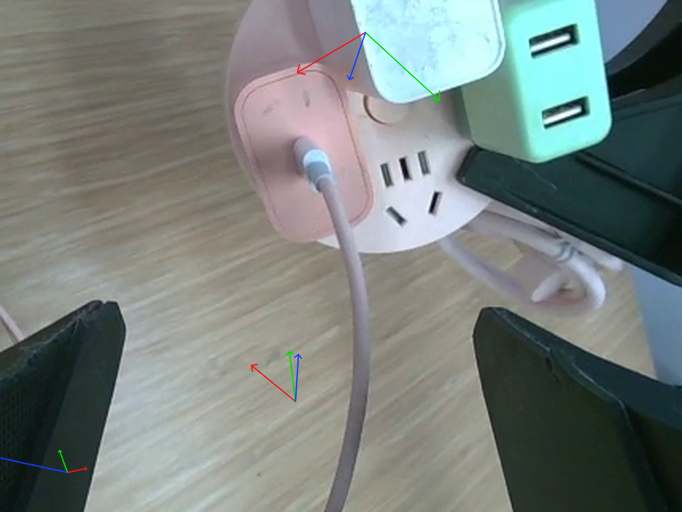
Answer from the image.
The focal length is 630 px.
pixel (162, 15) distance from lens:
28.7 centimetres
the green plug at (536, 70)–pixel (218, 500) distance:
23.2 centimetres
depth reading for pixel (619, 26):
54.8 centimetres
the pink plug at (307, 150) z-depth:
15.3 centimetres
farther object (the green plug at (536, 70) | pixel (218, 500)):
Pixel (218, 500)
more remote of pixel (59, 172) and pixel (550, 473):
Pixel (59, 172)
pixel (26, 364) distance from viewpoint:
10.3 centimetres
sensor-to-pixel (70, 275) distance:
25.0 centimetres
